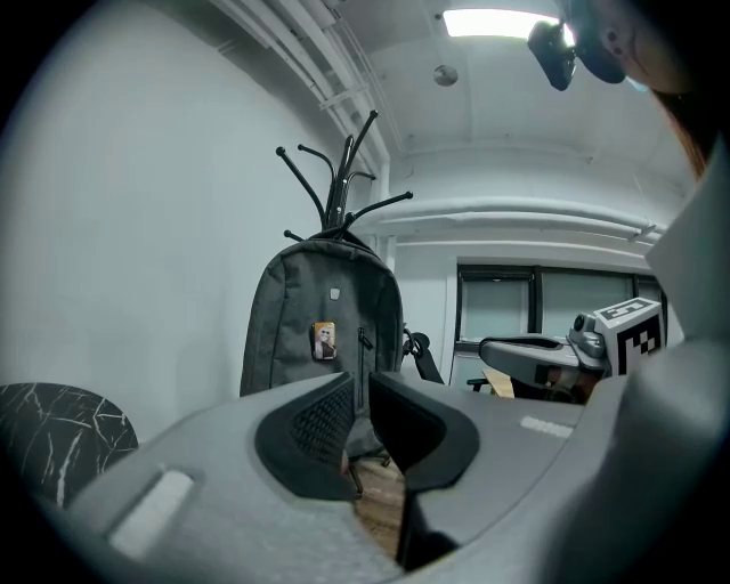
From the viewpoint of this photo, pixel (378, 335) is 359 millimetres away.
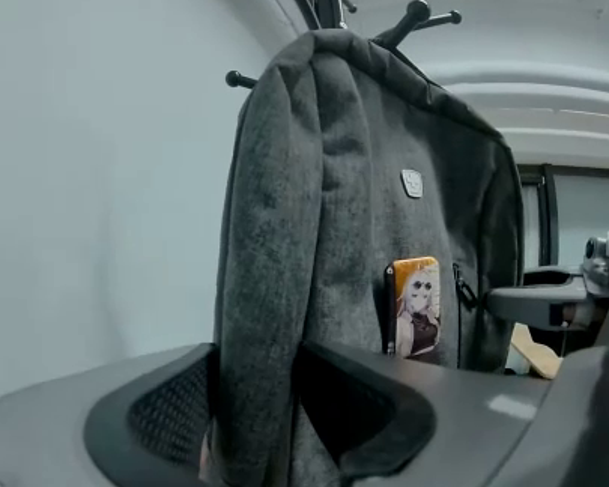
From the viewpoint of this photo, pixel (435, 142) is 172 millimetres away.
